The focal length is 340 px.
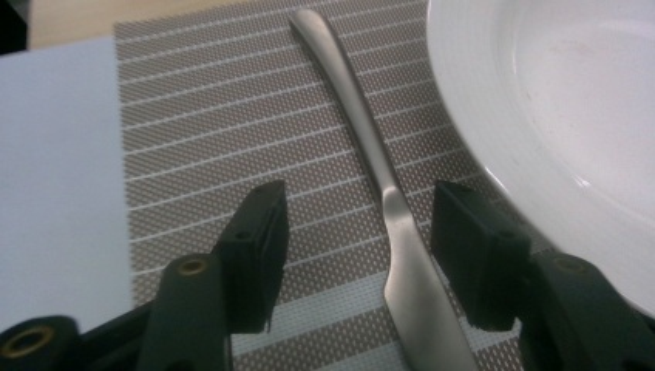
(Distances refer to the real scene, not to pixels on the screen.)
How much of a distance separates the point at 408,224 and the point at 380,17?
0.110 metres

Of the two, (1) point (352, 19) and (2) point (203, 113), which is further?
(1) point (352, 19)

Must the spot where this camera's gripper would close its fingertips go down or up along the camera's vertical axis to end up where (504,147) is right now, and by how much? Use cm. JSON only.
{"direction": "up", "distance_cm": 2.0}

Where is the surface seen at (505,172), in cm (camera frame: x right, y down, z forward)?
(5.4, -0.4, 10.1)

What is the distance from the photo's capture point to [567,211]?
9.9 cm

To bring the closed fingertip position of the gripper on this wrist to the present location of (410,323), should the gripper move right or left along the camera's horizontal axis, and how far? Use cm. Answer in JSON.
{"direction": "right", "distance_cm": 1.8}

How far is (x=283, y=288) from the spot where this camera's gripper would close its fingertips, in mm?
38

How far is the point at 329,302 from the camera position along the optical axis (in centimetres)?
11.6

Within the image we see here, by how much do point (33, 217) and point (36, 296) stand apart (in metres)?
0.031

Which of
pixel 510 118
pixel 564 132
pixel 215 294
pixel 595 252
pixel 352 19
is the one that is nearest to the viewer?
pixel 215 294

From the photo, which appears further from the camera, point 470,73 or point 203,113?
point 203,113

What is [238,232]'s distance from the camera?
7.2 centimetres

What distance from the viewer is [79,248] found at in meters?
0.123

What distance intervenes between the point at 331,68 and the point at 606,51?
0.127 meters

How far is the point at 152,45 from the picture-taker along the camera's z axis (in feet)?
0.528

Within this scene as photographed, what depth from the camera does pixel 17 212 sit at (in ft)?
0.421

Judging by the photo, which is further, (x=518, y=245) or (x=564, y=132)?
(x=564, y=132)

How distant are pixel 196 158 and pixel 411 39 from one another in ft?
0.384

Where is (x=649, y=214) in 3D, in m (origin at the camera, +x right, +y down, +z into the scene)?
(0.120, 0.011, 0.124)

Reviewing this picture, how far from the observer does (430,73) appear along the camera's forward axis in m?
0.158

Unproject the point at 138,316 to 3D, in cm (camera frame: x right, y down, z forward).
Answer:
(-3.5, 2.4, 6.1)

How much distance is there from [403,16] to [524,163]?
0.349 feet

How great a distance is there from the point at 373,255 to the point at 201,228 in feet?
0.213

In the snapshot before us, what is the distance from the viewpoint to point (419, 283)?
119mm

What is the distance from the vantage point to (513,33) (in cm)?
14.1

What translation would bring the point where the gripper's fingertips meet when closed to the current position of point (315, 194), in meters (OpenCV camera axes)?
(-0.014, -0.004, 0.019)

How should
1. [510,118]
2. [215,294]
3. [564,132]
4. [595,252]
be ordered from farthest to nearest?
[564,132], [510,118], [595,252], [215,294]
